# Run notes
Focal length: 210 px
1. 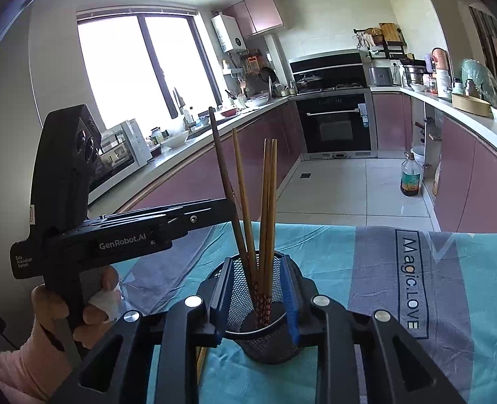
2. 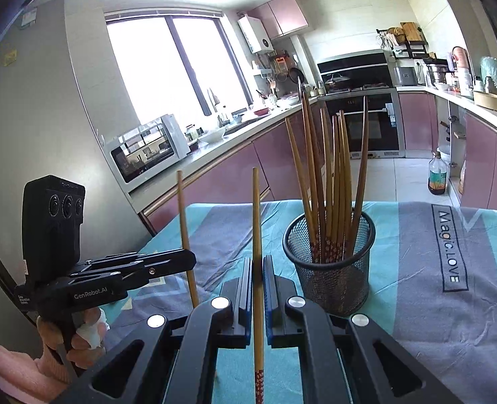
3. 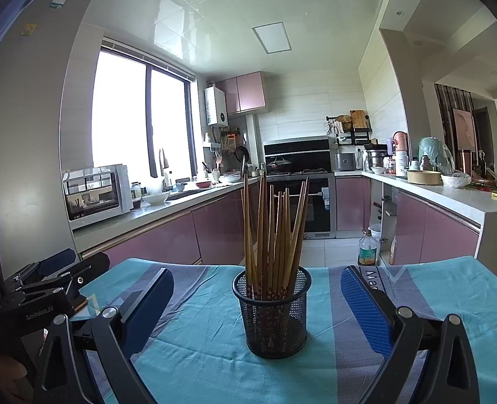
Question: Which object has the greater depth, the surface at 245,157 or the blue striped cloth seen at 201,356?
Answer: The surface at 245,157.

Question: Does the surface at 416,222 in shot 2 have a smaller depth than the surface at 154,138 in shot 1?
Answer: Yes.

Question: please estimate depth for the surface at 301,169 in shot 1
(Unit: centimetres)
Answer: 225 cm.

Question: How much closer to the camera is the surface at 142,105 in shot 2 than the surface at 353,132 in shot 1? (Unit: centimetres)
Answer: 67 cm.

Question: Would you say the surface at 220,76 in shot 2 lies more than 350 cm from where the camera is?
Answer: No.

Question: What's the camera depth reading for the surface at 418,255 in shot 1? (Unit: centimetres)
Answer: 20 cm.

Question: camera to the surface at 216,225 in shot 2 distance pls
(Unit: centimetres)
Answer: 46 cm.

